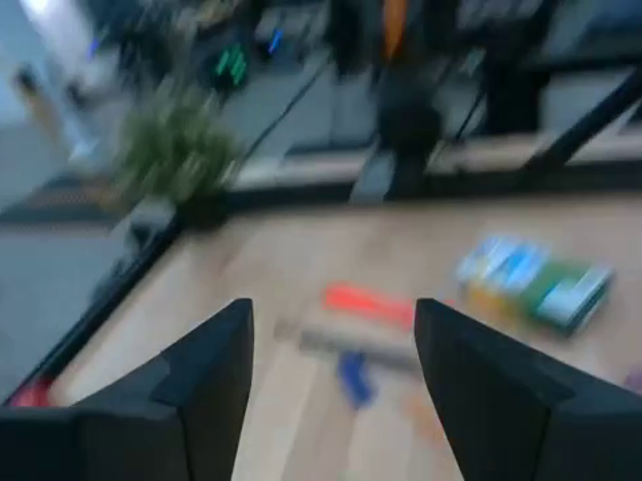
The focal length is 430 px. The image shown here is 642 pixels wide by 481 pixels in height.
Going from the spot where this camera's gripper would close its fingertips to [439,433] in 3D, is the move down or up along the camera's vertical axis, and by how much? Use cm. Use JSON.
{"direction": "down", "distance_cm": 12.8}

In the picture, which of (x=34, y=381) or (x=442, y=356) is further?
(x=34, y=381)

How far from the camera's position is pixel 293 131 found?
2.960 metres

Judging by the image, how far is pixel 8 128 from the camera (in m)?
5.075

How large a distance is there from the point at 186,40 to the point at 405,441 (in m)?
4.656

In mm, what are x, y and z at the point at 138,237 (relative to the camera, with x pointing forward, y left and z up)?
(676, 292, 5)

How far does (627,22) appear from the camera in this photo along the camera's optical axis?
786 mm

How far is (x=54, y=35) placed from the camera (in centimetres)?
483.6

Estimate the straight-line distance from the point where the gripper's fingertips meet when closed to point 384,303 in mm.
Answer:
362

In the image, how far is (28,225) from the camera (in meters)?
3.146

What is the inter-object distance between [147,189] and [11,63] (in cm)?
572.4

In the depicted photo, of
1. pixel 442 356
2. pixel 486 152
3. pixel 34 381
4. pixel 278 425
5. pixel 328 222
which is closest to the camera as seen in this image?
pixel 442 356

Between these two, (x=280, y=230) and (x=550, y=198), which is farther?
(x=280, y=230)

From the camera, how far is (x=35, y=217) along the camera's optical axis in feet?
10.601

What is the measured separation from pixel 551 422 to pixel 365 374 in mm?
345

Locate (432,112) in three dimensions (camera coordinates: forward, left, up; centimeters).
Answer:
(54.5, -13.8, 15.8)

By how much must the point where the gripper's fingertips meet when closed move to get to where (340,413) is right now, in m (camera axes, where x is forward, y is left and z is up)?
(0.256, -0.012, -0.126)

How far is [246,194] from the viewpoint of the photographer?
720 mm

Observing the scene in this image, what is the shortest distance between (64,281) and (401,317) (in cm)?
243.5

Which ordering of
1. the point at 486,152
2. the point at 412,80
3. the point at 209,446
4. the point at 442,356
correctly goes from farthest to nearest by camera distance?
1. the point at 486,152
2. the point at 412,80
3. the point at 442,356
4. the point at 209,446

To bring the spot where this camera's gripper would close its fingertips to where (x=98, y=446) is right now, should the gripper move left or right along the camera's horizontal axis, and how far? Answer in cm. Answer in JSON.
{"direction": "left", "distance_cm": 2.5}

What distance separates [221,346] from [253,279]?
47.9 centimetres

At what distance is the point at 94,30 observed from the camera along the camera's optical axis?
12.402ft

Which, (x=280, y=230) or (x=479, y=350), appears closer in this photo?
(x=479, y=350)

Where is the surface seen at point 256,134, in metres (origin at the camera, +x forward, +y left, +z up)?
(3.188, 0.483, 0.785)

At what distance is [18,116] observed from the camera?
4.967 meters

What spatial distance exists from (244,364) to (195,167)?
1.603ft
